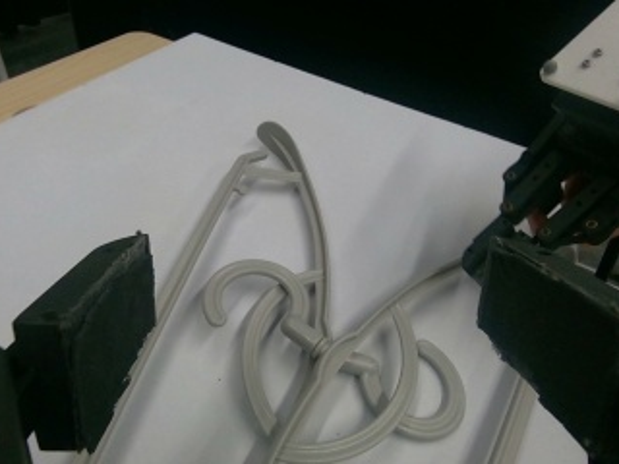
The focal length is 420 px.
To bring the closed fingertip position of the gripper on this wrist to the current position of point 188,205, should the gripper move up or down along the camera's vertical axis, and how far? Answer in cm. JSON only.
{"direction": "up", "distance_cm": 2.7}

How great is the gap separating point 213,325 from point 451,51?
0.680 m

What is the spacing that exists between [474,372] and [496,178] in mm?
227

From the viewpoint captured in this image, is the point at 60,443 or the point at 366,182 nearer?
the point at 60,443

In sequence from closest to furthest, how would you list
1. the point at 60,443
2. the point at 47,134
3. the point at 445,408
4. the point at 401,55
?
the point at 60,443 → the point at 445,408 → the point at 47,134 → the point at 401,55

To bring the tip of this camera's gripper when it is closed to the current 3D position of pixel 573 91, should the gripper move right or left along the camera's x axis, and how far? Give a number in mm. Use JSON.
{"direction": "right", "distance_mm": 131}

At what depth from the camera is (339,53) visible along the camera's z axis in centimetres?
83.5

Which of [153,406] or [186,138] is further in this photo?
[186,138]

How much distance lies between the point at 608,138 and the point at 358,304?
170mm

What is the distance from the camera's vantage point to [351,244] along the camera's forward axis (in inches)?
13.05

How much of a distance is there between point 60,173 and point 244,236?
16.3cm

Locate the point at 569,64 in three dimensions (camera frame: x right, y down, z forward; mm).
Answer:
(133, -86, 224)

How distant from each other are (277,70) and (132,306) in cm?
49.1

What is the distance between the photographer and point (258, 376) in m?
0.231

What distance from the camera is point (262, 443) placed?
21.5 cm

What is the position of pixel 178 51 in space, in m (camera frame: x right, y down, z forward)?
(-0.166, -0.230, 0.519)

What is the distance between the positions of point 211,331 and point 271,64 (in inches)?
15.42

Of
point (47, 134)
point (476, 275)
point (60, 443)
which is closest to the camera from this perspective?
point (60, 443)

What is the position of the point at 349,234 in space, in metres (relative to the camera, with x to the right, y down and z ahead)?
(0.031, 0.002, 0.340)

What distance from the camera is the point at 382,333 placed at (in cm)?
27.8

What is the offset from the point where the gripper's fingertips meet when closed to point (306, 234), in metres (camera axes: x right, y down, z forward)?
(-0.005, -0.004, 0.218)

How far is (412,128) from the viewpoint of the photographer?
1.552 feet

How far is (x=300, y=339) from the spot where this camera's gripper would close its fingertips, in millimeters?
137

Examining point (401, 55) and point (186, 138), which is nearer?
point (186, 138)

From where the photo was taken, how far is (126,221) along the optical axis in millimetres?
306

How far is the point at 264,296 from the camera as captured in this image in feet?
0.873

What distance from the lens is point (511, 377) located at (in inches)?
10.72
